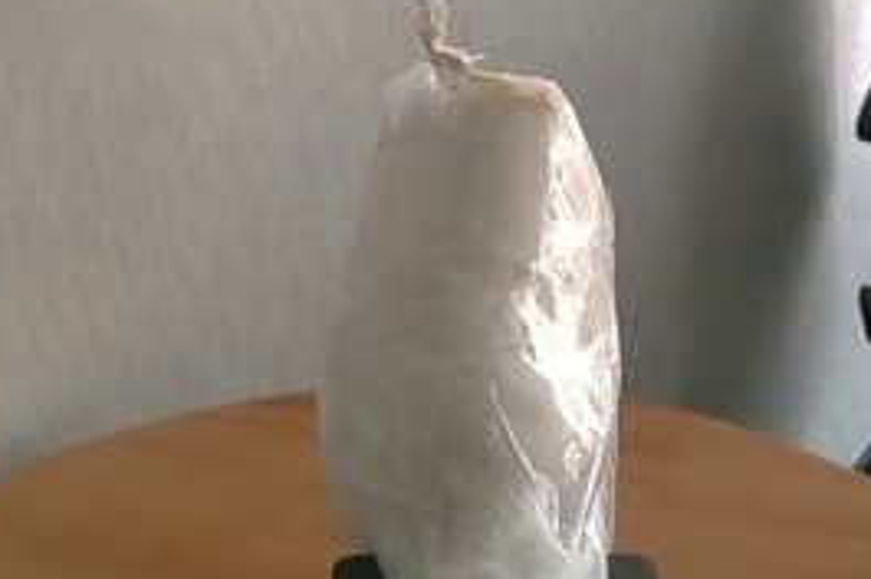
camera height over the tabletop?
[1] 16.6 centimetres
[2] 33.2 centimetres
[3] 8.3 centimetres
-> 2
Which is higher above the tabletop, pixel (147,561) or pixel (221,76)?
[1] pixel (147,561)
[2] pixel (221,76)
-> 2
